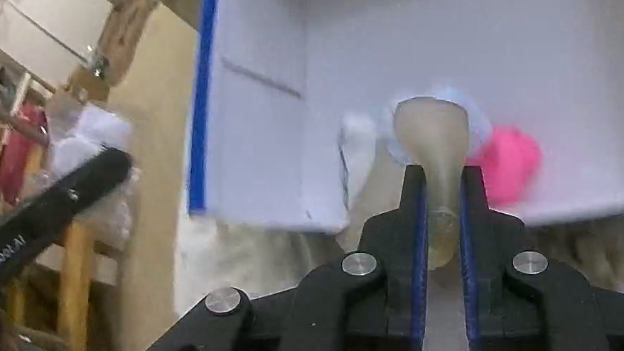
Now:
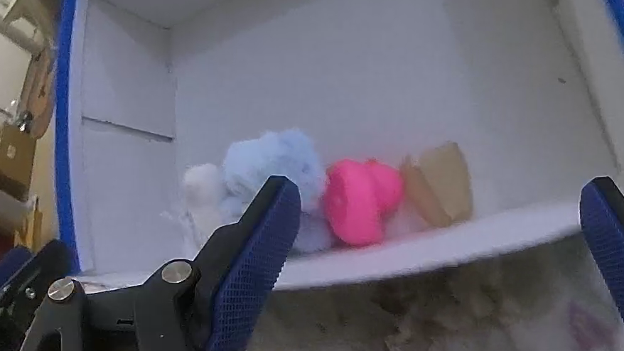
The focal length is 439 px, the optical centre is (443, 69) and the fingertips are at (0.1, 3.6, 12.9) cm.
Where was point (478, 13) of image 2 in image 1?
[618, 12]
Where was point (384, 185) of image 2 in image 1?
[527, 153]
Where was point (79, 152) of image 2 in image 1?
[218, 97]
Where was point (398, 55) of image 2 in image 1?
[541, 42]
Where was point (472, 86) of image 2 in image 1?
[607, 75]
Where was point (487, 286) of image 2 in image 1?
[611, 249]
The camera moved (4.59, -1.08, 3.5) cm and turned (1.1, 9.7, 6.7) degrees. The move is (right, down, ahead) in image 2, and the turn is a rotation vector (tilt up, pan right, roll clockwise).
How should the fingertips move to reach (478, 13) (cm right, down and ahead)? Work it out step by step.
In image 1: (618, 12)
Lens distortion: too large to triangulate
Estimated depth ≈ 27.4 cm
Right of the camera = (x - centre x) · depth / focal length = (478 - 443) · 27.4 / 439 = 2.2 cm
Down from the camera = (y - centre y) · depth / focal length = (13 - 69) · 27.4 / 439 = -3.5 cm
Offset = (right, down, depth) - fingertips = (2.2, -3.5, 27.4) - (0.1, 3.6, 12.9) = (2.1, -7.1, 14.5) cm
If I closed now, would that point be between the fingertips? no
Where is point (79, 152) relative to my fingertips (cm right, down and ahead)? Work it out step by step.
In image 1: (218, 97)
Lens distortion: too large to triangulate
Estimated depth ≈ 21.9 cm
Right of the camera ≈ -25.0 cm
Down from the camera ≈ 5.7 cm
Offset = (right, down, depth) - fingertips = (-25.0, 5.7, 21.9) - (0.1, 3.6, 12.9) = (-25.1, 2.1, 9.0) cm
If I closed now, would that point be between the fingertips? no
